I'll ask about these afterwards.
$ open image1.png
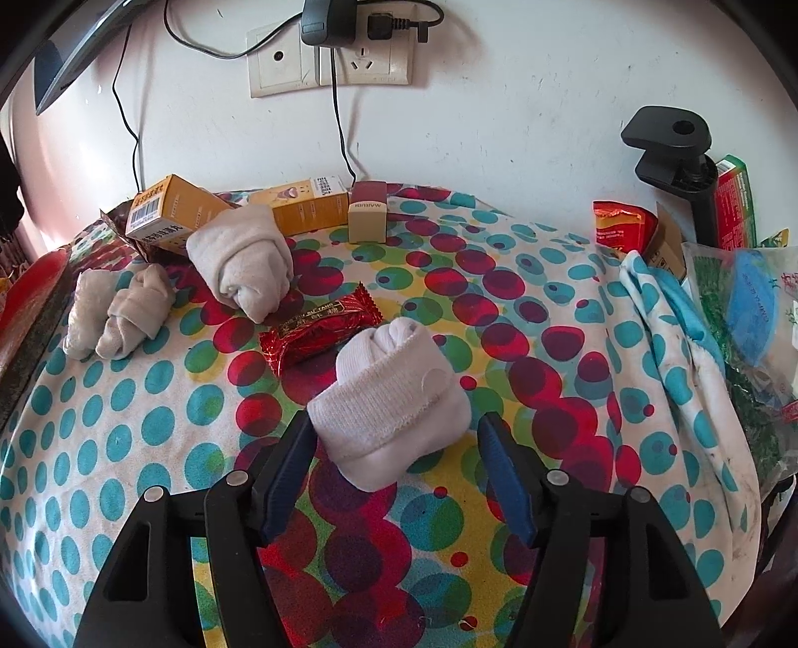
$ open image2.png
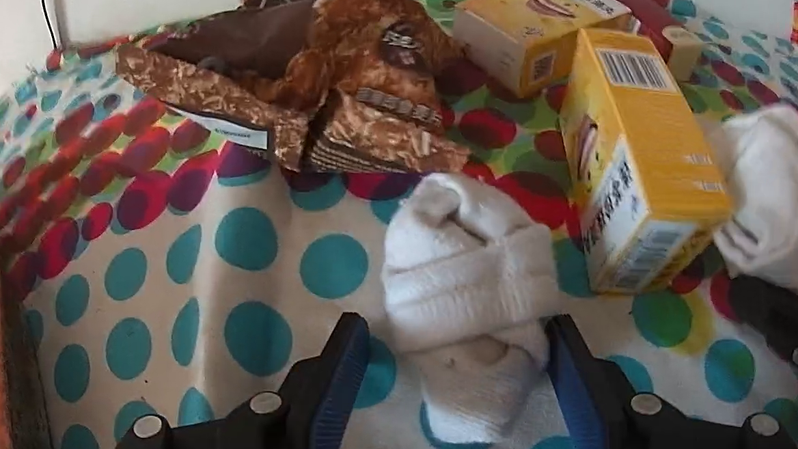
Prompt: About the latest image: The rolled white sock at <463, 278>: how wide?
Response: 46 mm

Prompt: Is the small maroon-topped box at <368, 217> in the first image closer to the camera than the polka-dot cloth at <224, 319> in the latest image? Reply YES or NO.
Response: NO

